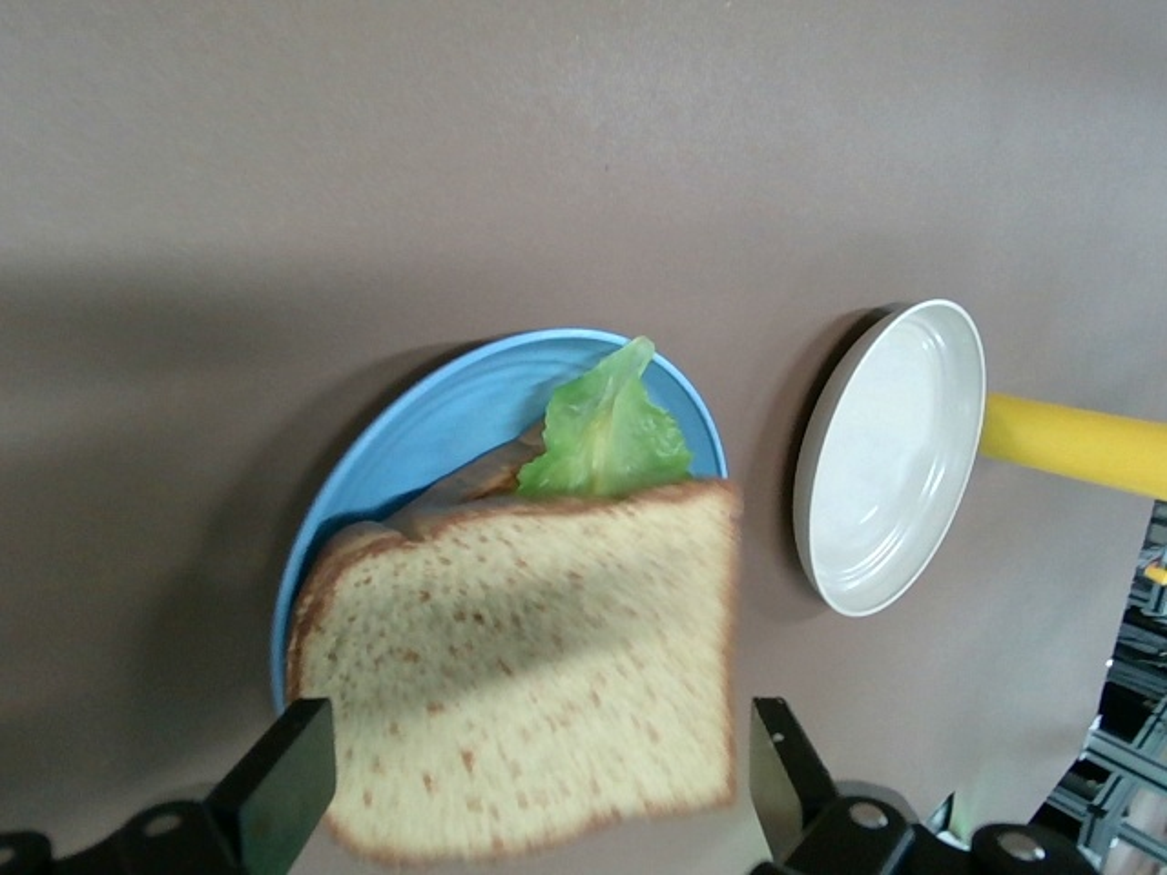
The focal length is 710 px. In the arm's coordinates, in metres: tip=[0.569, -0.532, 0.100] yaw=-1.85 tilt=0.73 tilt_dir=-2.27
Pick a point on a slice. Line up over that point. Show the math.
Slice: pixel (520, 664)
Spot straight below the gripper: (430, 607)
Offset right in the image ≈ 0.019 m
Offset up in the image ≈ -0.020 m
Image right, in the arm's axes = (cos(yaw), sin(yaw)) = (cos(-1.85), sin(-1.85)) = (-0.276, -0.961)
Image up, in the arm's axes = (-sin(yaw), cos(yaw)) = (0.961, -0.276)
Move = offset right × image right + offset up × image up = 0.019 × (-0.276, -0.961) + (-0.020) × (0.961, -0.276) = (-0.024, -0.013) m
New position = tip + move = (0.569, -0.532) + (-0.024, -0.013) = (0.545, -0.545) m
Distance to move = √((-0.024)² + (-0.013)²) = 0.027 m
Lined up already (within 0.02 m)? 0.027 ≥ 0.02, so no
